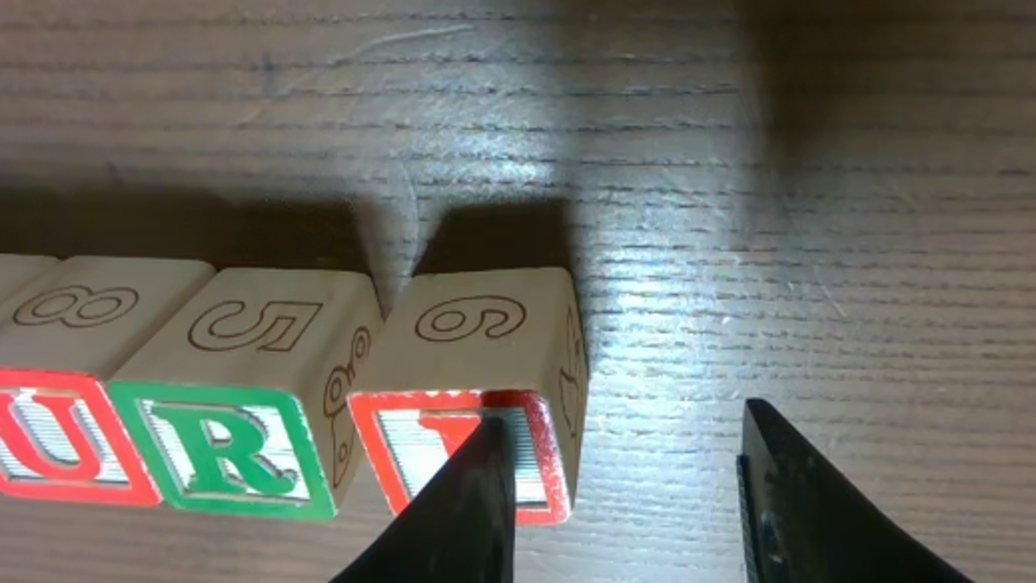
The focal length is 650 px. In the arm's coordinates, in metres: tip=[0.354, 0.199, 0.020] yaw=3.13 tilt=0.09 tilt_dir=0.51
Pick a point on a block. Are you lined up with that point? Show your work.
Block: at (232, 390)
Going straight down, the gripper lands at: (617, 339)
Error right in the image: about -0.055 m
Error up in the image: about 0.009 m (as if seen from straight overhead; perspective puts the point's pixel below the landing spot)
Image right, in the arm's axes = (cos(yaw), sin(yaw)) = (cos(3.13), sin(3.13)) = (-1.000, 0.012)
Image up, in the arm's axes = (-sin(yaw), cos(yaw)) = (-0.012, -1.000)
Move = error right * image right + error up * image up = -0.055 * (-1.000, 0.012) + 0.009 * (-0.012, -1.000) = (0.055, -0.010) m
New position = tip + move = (0.354, 0.199) + (0.055, -0.010) = (0.409, 0.189) m
Distance to move = sqrt(0.055^2 + (-0.010)^2) = 0.056 m
Lined up (within 0.02 m)? 0.056 >= 0.02, so no
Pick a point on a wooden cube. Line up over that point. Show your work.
Wooden cube: at (54, 452)
Going straight down, the gripper lands at: (617, 339)
Error right in the image: about -0.091 m
Error up in the image: about -0.007 m
Image right, in the arm's axes = (cos(yaw), sin(yaw)) = (cos(3.13), sin(3.13)) = (-1.000, 0.012)
Image up, in the arm's axes = (-sin(yaw), cos(yaw)) = (-0.012, -1.000)
Move = error right * image right + error up * image up = -0.091 * (-1.000, 0.012) + (-0.007) * (-0.012, -1.000) = (0.091, 0.006) m
New position = tip + move = (0.354, 0.199) + (0.091, 0.006) = (0.445, 0.205) m
Distance to move = sqrt(0.091^2 + 0.006^2) = 0.091 m
Lined up to begin with (within 0.02 m)? 0.091 >= 0.02, so no
